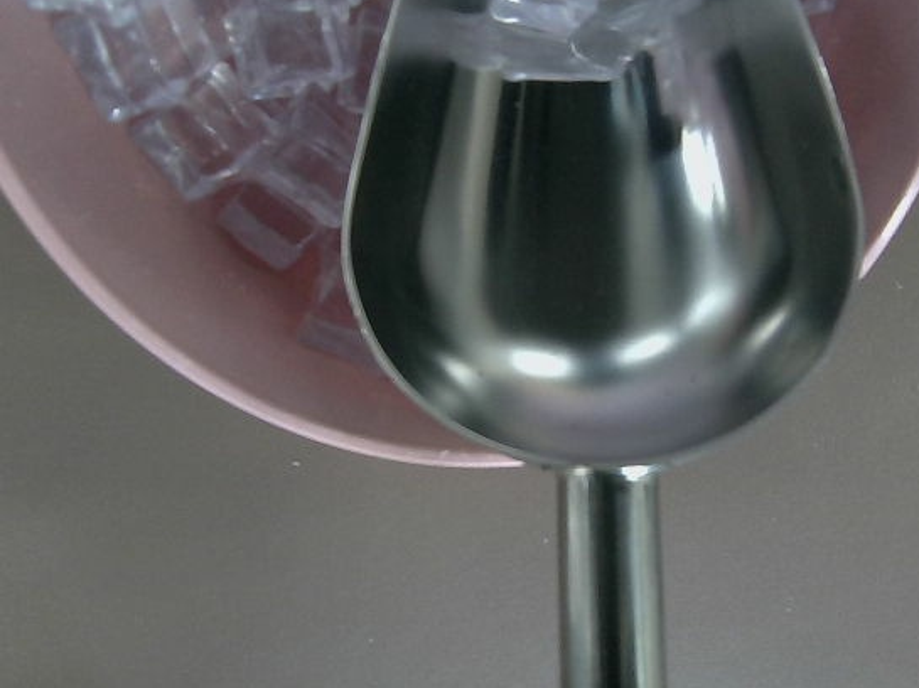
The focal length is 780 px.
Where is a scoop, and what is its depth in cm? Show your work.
Position in the image: (597, 270)
Opposite edges: (371, 342), (825, 342)
Size in pixels = 825 - 371 = 454 px
Physical size ≈ 7.9 cm
Depth = focal length * physical size / size in pixels = 780 * 7.9 / 454 = 13.6 cm
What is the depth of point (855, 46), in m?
0.199
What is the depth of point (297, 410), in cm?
17.6
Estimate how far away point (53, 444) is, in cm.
23.1
